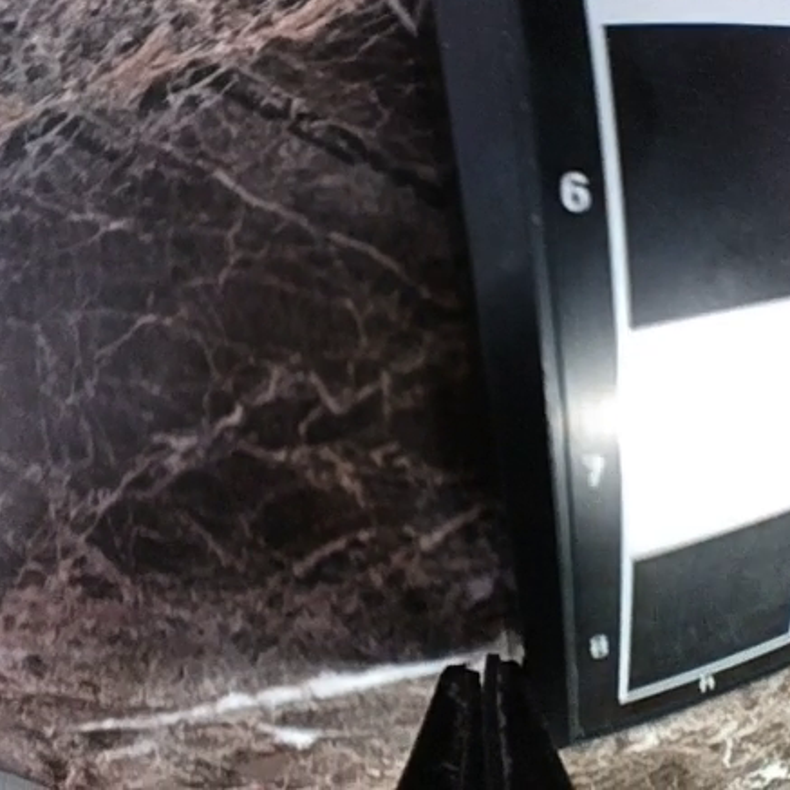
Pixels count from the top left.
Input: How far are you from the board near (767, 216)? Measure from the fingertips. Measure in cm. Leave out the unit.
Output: 8.2
